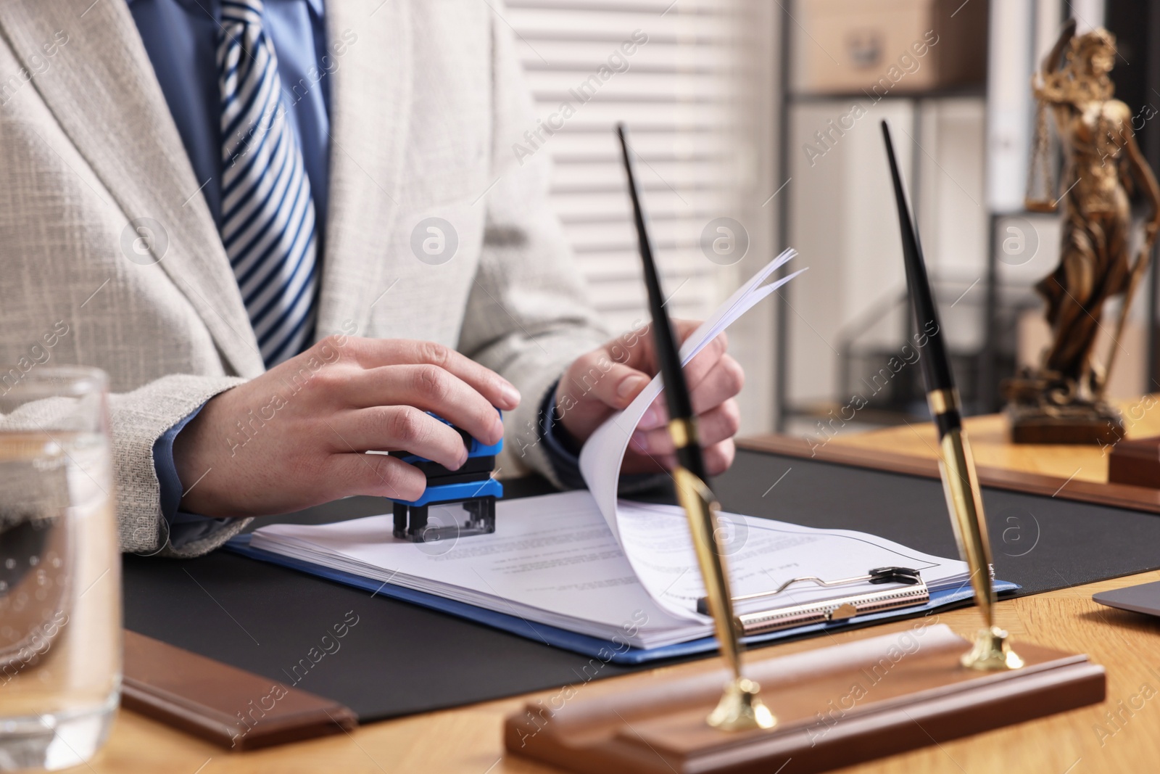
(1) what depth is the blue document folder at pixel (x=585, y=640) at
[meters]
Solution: Approximately 0.717 meters.
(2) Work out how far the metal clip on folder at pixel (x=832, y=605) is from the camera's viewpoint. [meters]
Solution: Looks like 0.745 meters.
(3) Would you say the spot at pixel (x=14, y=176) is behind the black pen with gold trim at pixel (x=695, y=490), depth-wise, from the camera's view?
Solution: yes
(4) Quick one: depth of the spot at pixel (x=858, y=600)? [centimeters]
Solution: Maybe 75.2 centimeters.
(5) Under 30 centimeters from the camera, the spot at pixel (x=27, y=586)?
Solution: no
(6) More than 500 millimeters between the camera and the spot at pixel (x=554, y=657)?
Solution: yes
